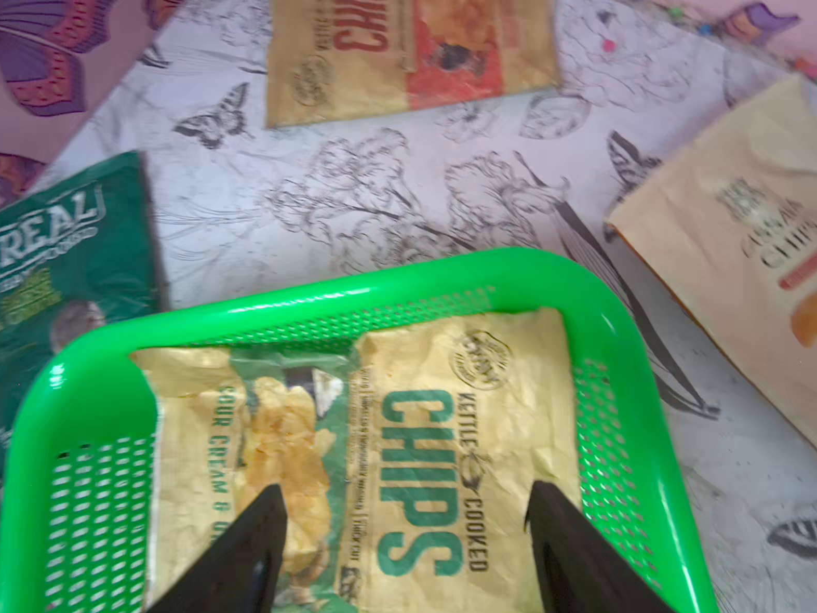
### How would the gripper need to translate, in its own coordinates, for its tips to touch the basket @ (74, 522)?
In the end effector's own frame, reaching the basket @ (74, 522) takes a move of 221 millimeters left, 133 millimeters down and 82 millimeters forward.

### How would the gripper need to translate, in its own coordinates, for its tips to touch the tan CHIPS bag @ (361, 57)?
In the end effector's own frame, reaching the tan CHIPS bag @ (361, 57) takes a move of 49 millimeters left, 137 millimeters up and 337 millimeters forward.

